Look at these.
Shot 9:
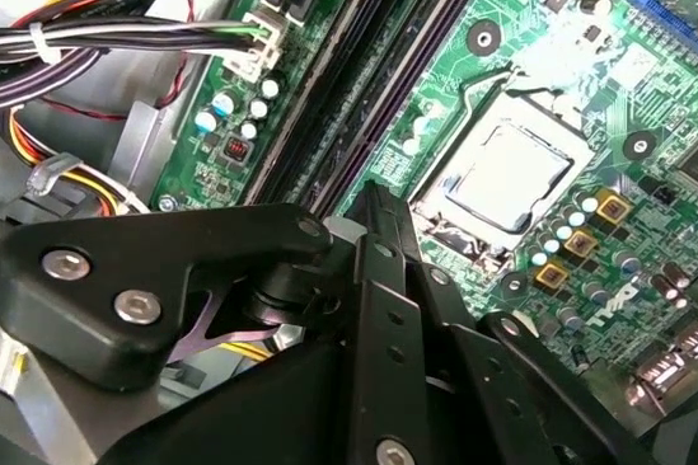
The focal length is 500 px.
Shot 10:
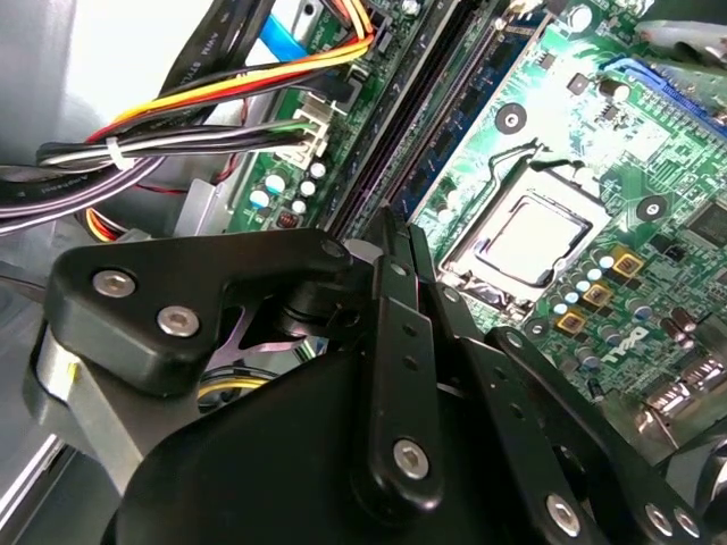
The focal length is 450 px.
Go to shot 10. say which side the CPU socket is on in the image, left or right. right
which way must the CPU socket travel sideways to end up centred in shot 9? left
